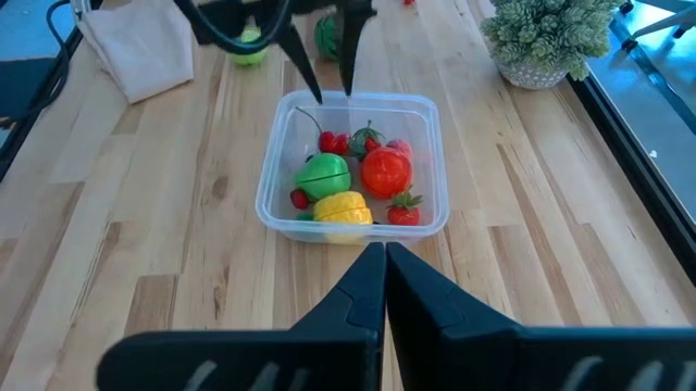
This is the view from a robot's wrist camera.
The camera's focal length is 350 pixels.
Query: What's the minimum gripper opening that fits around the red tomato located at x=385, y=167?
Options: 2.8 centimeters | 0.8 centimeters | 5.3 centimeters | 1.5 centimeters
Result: 5.3 centimeters
